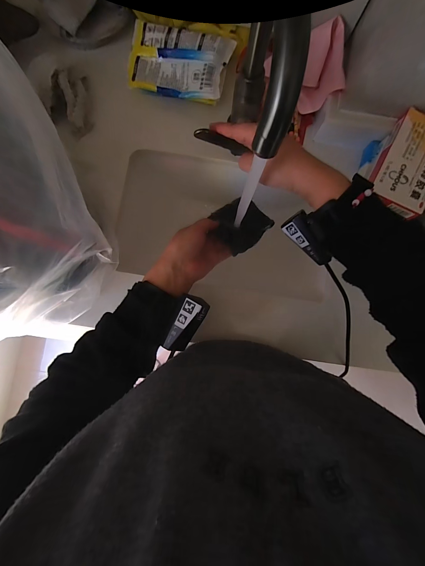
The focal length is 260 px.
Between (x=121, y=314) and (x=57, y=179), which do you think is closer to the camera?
(x=57, y=179)

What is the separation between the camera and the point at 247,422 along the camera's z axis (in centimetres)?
19.6

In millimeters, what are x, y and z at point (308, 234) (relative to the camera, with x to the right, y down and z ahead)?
(114, -58, 308)

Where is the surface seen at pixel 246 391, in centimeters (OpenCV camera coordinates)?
(2.9, 9.2, 22.0)

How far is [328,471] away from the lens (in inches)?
6.37

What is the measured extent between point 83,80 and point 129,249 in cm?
27.1

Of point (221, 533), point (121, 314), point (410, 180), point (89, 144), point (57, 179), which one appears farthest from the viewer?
point (89, 144)

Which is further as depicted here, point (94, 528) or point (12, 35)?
point (12, 35)

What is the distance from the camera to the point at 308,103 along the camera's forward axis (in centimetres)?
41.0

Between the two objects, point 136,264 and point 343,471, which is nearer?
point 343,471

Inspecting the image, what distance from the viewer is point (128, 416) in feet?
0.64

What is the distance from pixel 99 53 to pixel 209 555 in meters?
0.60

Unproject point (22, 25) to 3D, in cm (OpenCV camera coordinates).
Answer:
(-26.8, -36.4, 36.6)

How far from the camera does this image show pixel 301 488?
0.16 meters

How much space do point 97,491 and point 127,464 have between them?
20 mm

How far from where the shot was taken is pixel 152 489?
146mm

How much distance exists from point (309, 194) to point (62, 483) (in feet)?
1.01

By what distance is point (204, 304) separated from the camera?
300 millimetres

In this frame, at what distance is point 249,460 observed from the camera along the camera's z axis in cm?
17.3

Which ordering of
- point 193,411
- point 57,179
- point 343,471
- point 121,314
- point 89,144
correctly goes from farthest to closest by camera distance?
point 89,144 → point 121,314 → point 57,179 → point 193,411 → point 343,471

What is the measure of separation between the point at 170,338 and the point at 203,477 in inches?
6.38

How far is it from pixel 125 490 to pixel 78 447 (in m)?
0.05

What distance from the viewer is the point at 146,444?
0.560ft
